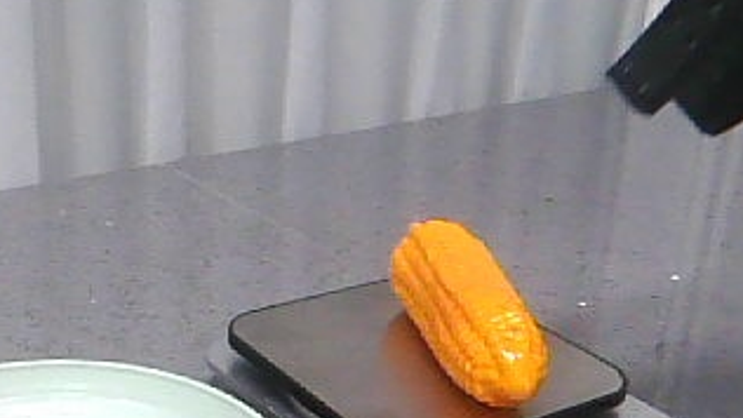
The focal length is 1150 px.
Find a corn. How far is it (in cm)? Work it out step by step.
Location: (476, 322)
Edge pixels: (426, 340), (510, 284)
Apparent size = √((510 - 426)² + (340 - 284)²) = 101 px
Actual size ≈ 4.2 cm
Distance = focal length × actual size / apparent size = 1150 × 4.2 / 101 = 47.8 cm
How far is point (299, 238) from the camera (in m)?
0.74
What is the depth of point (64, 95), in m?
0.84
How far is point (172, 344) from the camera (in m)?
0.60
